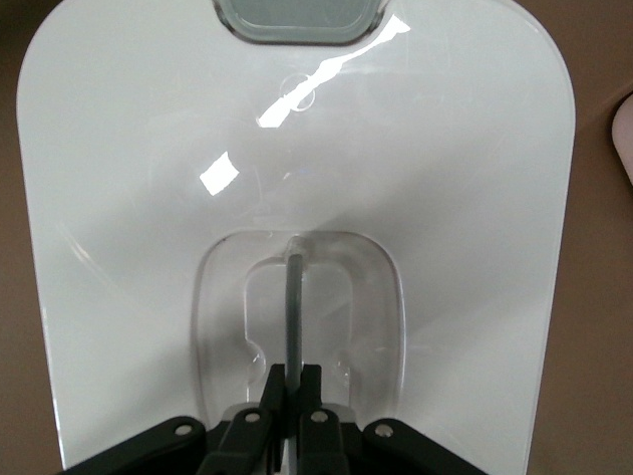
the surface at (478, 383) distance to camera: 7.5 in
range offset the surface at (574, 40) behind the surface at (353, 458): 13.1 in
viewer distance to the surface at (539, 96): 6.5 in
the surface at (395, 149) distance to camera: 6.6 in
